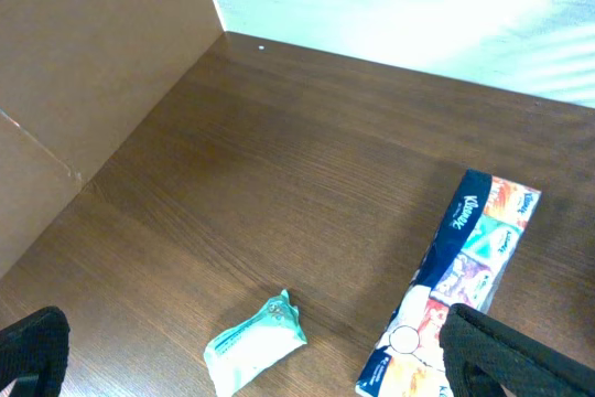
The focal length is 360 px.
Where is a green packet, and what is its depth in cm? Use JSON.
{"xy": [251, 345], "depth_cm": 37.2}
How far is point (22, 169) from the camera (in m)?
0.510
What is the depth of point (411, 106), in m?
0.532
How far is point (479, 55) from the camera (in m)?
0.491
